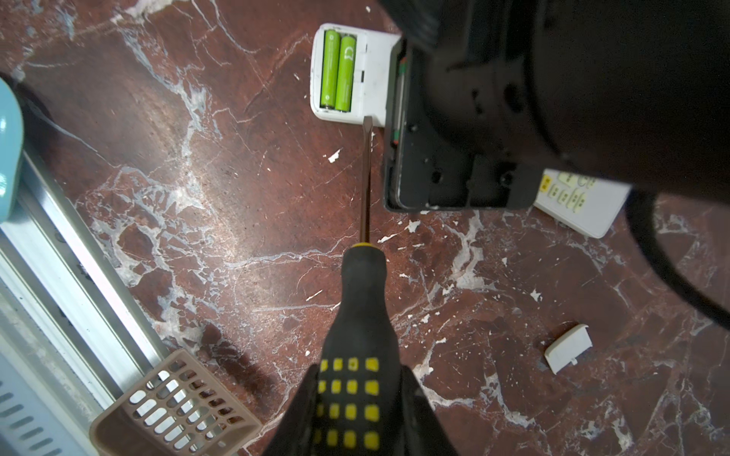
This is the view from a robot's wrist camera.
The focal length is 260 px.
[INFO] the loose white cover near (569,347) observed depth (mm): 259
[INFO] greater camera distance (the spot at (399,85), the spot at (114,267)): spot at (114,267)
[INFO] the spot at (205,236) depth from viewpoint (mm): 193
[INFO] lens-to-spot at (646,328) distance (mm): 275
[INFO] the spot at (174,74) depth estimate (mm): 171
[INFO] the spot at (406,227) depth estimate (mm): 215
